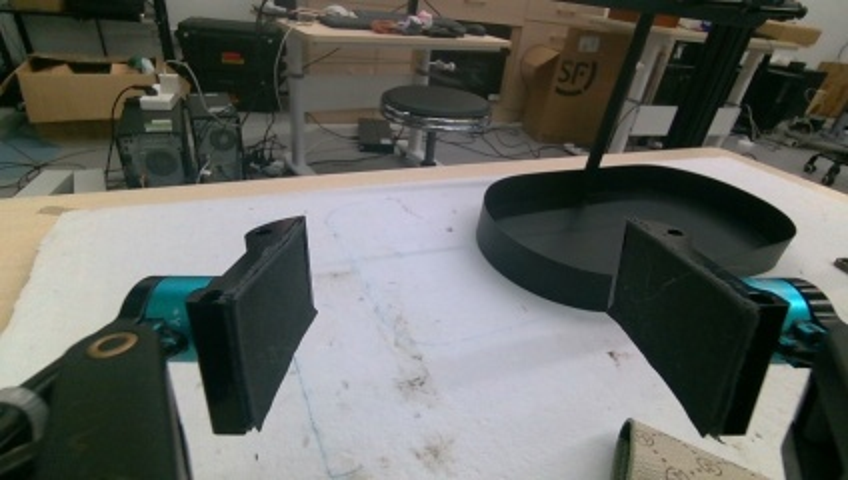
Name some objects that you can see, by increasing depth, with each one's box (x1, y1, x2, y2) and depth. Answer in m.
1. white desk: [0, 150, 848, 480], 0.235 m
2. black oval tray: [476, 166, 796, 310], 0.358 m
3. black round stool: [380, 86, 490, 166], 1.117 m
4. black computer tower: [116, 100, 196, 188], 1.260 m
5. white power strip: [140, 94, 178, 110], 1.378 m
6. black computer tower: [188, 94, 244, 182], 1.483 m
7. white desk: [284, 22, 510, 174], 1.980 m
8. cardboard box: [14, 54, 156, 124], 1.989 m
9. black computer tower: [176, 18, 284, 112], 2.325 m
10. cardboard box: [522, 28, 630, 146], 2.540 m
11. black computer tower: [430, 24, 512, 100], 2.858 m
12. black computer tower: [742, 58, 826, 132], 3.451 m

